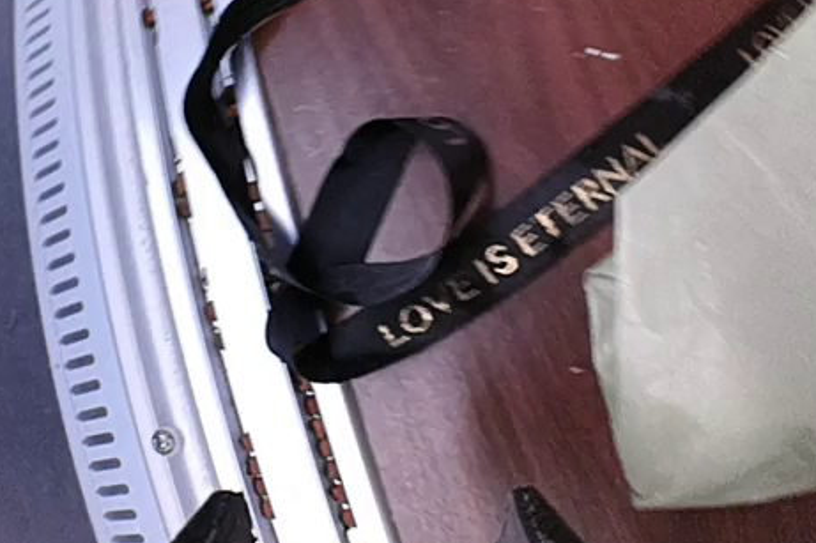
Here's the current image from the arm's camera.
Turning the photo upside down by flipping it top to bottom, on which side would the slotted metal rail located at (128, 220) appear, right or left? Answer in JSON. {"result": "left"}
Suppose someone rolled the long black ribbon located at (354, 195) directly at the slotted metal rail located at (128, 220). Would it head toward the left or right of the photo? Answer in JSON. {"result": "left"}
